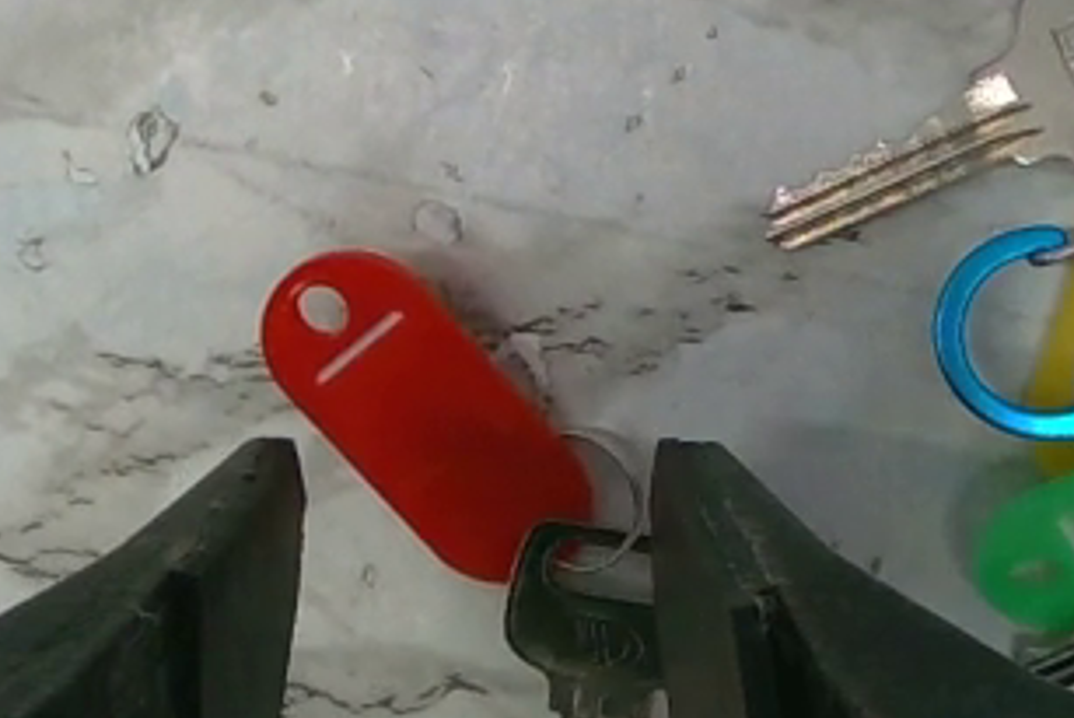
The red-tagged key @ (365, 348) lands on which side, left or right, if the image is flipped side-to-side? right
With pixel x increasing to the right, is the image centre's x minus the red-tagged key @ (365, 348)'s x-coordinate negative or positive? positive
